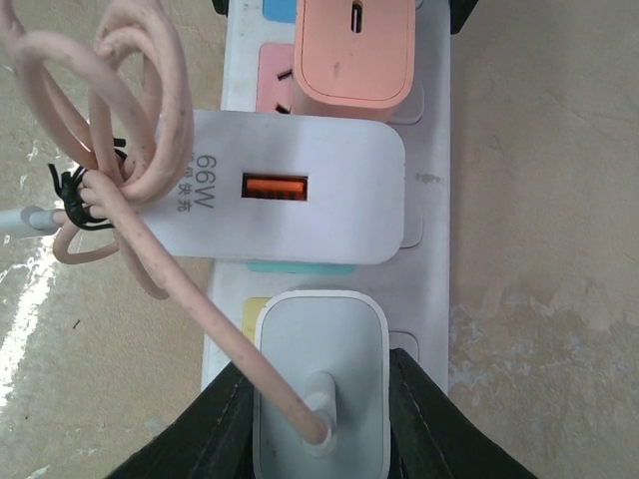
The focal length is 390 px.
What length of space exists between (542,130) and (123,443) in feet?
0.84

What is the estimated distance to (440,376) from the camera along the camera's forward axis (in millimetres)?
129

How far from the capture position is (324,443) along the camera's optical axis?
0.225ft

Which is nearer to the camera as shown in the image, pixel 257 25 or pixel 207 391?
pixel 207 391

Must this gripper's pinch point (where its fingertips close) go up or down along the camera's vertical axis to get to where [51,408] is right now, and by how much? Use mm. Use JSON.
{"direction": "down", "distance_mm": 34}

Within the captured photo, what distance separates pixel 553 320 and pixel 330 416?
0.18 meters

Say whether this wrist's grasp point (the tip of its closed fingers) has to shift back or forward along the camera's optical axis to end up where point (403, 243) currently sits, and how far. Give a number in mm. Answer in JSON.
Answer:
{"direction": "forward", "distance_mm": 34}

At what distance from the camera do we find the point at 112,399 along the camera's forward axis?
0.16 meters

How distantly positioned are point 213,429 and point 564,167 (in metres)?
0.23

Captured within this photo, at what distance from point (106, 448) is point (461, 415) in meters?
0.15

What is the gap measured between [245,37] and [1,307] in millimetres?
141

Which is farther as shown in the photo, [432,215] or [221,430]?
[432,215]

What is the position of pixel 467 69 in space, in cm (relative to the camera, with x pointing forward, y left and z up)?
(21.5, -8.2, 9.3)

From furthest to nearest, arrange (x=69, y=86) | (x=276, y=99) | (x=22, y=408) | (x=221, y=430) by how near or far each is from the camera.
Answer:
1. (x=69, y=86)
2. (x=22, y=408)
3. (x=276, y=99)
4. (x=221, y=430)

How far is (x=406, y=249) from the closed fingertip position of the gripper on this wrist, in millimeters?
53

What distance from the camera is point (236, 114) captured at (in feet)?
0.26

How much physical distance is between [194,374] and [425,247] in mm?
109

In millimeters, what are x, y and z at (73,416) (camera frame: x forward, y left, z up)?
(152, 97, -71)

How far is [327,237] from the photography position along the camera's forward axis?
8.0 centimetres

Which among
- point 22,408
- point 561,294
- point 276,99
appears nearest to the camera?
point 276,99

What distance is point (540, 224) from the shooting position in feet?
0.69

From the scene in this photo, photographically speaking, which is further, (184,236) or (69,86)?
(69,86)

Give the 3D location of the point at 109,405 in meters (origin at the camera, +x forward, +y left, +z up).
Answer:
(0.155, 0.085, -0.068)

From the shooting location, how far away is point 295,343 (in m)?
0.09

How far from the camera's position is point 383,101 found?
89 millimetres

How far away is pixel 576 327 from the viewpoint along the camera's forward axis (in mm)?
203

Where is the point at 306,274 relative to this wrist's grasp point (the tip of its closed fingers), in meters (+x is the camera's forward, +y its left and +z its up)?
(0.029, 0.005, 0.021)
